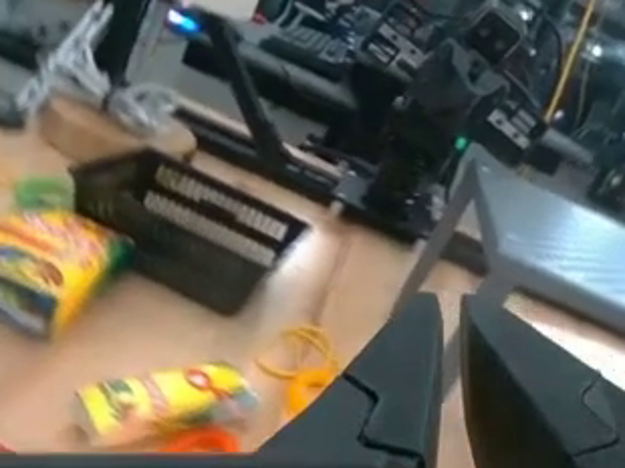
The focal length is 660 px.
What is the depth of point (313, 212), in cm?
71.3
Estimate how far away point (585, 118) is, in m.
3.754
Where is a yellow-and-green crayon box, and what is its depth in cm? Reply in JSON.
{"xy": [136, 406], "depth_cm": 30.6}
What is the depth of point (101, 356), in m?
0.359
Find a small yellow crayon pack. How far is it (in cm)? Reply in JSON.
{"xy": [25, 265], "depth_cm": 36.2}
